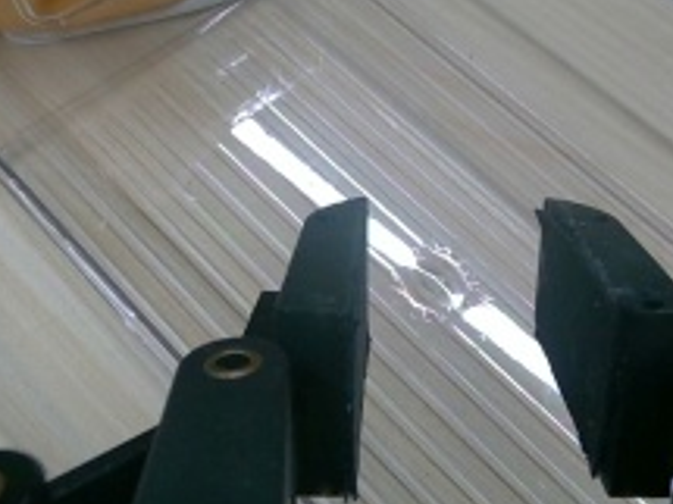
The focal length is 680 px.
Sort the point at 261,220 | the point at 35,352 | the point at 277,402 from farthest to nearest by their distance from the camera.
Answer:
the point at 261,220, the point at 35,352, the point at 277,402

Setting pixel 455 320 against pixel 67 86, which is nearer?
pixel 455 320

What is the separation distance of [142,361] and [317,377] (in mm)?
132

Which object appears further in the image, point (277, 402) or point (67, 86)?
point (67, 86)

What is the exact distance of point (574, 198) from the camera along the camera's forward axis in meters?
0.228

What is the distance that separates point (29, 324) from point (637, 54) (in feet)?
0.773

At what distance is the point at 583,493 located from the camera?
188mm

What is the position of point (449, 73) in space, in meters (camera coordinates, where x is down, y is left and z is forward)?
(-0.067, -0.042, 0.248)

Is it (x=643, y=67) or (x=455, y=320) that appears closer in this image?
(x=455, y=320)

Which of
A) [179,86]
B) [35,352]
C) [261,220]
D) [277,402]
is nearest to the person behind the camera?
[277,402]

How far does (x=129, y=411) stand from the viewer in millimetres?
193

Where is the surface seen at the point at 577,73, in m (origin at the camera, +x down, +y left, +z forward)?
(-0.069, -0.093, 0.252)

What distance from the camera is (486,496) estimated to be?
0.613ft

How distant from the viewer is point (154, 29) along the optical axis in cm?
24.9

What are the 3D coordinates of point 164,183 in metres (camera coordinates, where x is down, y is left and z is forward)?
(-0.022, 0.055, 0.223)

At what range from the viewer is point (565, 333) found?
9.0 cm

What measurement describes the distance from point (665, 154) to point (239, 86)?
0.156m

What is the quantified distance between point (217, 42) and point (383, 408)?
0.144m

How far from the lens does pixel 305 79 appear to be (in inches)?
9.57

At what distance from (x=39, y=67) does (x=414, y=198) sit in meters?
0.137

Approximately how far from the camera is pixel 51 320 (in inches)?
7.97

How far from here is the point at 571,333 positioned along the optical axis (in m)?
0.089

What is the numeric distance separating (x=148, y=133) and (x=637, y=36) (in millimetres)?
193
